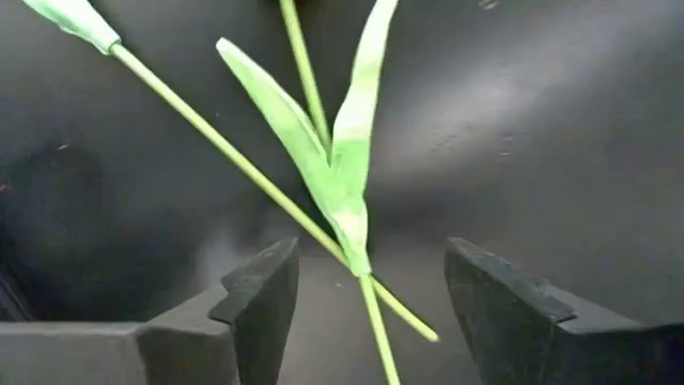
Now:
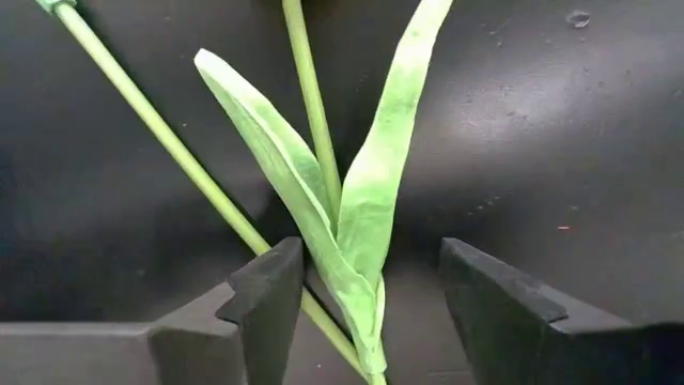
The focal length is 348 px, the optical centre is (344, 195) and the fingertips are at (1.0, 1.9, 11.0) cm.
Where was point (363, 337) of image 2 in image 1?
[352, 247]
